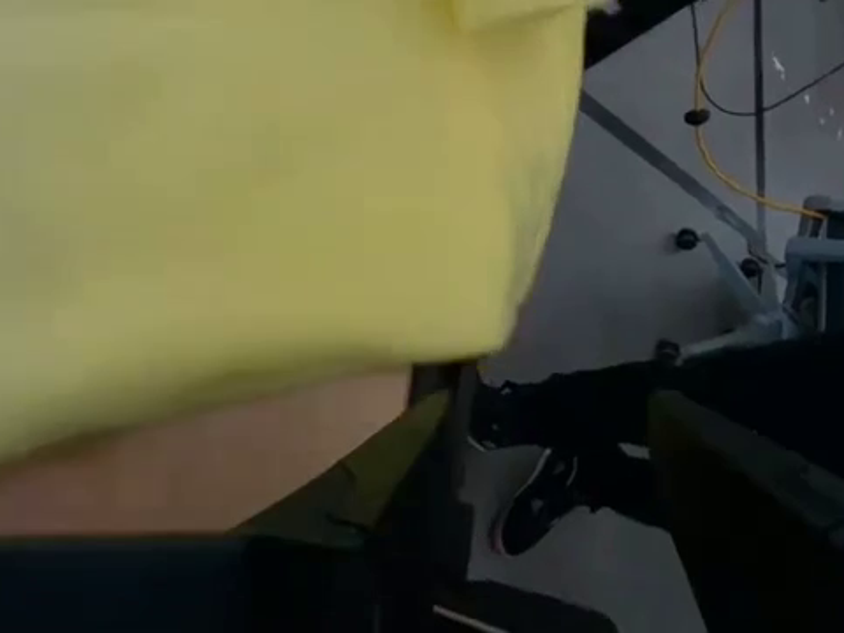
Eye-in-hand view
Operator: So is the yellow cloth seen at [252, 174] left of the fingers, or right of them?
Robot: left
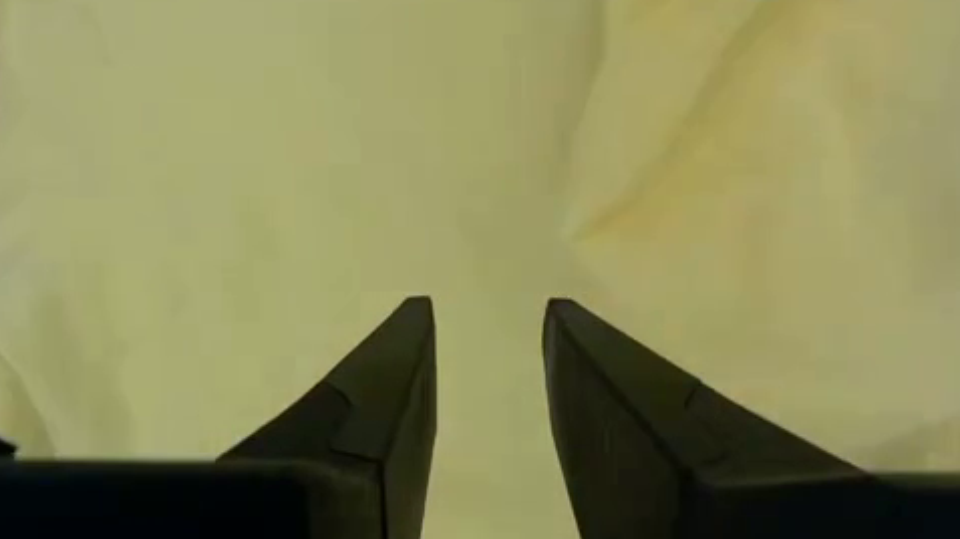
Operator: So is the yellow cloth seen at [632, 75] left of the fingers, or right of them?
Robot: right
